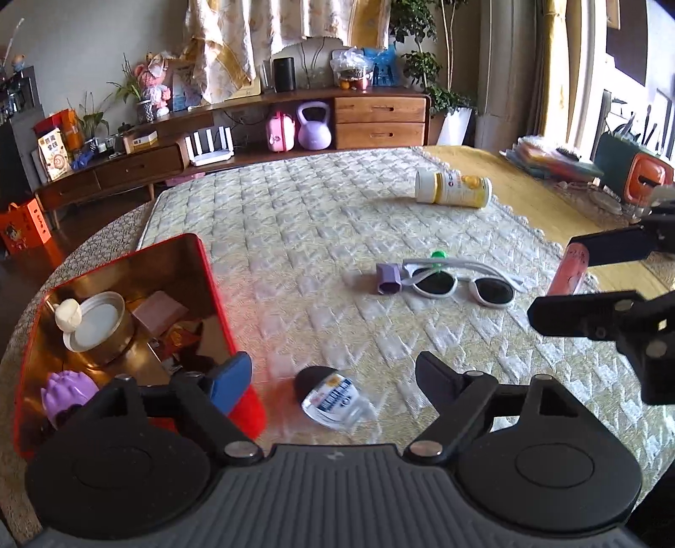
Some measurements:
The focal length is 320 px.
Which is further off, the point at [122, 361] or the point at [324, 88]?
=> The point at [324, 88].
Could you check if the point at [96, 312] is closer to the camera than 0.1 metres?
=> No.
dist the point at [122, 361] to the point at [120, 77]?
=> About 2.036 metres.
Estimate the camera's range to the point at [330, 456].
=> About 0.056 metres.
